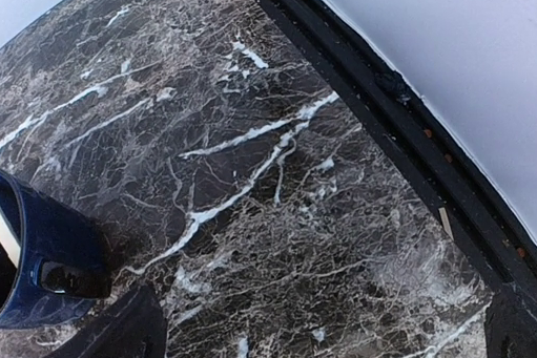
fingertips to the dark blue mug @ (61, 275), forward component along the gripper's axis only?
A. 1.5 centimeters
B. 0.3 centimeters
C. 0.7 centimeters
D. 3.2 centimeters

D

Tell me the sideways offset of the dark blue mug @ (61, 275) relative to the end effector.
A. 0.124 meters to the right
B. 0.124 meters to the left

B

